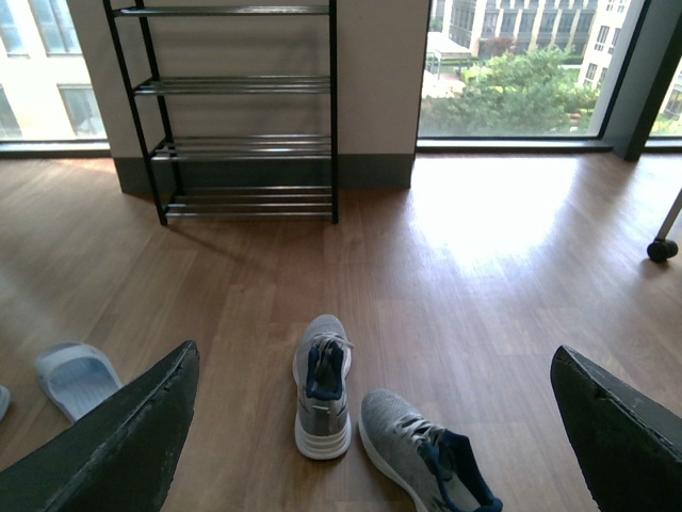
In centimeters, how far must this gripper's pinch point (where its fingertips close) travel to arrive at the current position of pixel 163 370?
4.6

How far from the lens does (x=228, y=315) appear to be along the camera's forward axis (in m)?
0.869

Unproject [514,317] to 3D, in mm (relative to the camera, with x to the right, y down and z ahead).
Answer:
(357, 116, 873)

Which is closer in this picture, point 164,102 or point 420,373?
point 420,373

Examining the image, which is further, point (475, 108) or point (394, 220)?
point (475, 108)

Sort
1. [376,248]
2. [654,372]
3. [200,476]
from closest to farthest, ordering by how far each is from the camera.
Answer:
[200,476], [654,372], [376,248]

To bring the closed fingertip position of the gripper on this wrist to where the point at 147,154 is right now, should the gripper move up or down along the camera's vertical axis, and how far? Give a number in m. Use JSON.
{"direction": "up", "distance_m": 0.315}

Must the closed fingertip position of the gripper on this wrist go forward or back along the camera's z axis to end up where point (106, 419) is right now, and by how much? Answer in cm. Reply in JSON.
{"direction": "back", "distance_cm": 3.0}

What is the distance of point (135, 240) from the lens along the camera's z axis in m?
1.115

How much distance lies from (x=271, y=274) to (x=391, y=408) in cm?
47.9

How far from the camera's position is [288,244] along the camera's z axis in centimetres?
110.5

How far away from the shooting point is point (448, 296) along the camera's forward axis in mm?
929

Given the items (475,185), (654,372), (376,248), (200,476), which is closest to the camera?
(200,476)

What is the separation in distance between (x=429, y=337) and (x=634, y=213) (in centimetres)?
88.8

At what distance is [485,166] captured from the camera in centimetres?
157.8

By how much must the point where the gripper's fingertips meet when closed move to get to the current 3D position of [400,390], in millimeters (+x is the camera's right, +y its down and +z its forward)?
(92, 197, 616)

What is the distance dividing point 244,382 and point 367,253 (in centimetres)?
47.3

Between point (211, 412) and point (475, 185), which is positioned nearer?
point (211, 412)

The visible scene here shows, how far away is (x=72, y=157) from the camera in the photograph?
1.613 meters

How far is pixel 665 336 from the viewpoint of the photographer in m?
0.825

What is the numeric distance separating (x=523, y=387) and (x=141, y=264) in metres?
0.878

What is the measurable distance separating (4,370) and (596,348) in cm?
108.2

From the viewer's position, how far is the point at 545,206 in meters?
1.304

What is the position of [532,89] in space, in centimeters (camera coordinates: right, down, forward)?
(76.3, -68.7, 168.4)

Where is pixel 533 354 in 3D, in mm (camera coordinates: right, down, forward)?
(357, 174, 786)

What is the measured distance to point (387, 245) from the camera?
3.622 feet

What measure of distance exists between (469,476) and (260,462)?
30.5 cm
